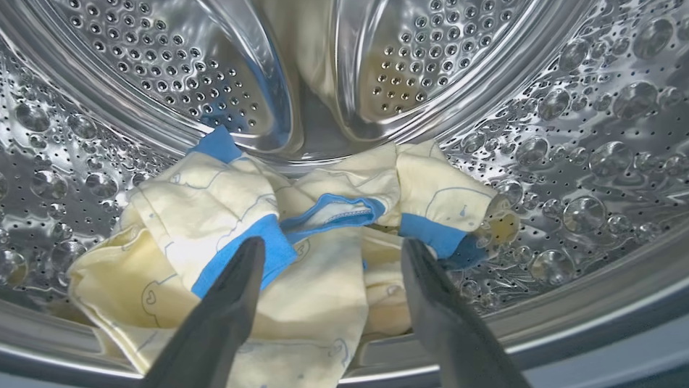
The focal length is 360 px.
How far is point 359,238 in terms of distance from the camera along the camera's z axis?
253mm

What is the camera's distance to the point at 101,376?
163mm

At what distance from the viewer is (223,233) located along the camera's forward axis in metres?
0.22

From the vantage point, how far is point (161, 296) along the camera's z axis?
216 millimetres

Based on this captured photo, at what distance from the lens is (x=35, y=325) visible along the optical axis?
168mm

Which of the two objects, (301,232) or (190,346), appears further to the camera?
(301,232)

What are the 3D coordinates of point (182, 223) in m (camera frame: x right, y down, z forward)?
(-0.107, 0.019, 0.230)

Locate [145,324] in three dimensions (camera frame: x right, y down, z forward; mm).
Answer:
(-118, 77, 203)

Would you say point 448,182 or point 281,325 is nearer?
point 281,325

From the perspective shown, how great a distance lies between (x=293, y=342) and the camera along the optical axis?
0.20 m

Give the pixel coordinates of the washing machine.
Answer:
[594,89]

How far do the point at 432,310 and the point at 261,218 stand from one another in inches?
6.44

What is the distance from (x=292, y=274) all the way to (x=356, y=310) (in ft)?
0.16

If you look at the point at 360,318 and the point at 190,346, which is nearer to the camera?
the point at 190,346

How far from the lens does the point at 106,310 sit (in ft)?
0.65

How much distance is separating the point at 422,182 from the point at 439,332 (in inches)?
10.51

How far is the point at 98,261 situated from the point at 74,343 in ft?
0.20

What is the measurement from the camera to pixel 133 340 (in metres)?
0.18
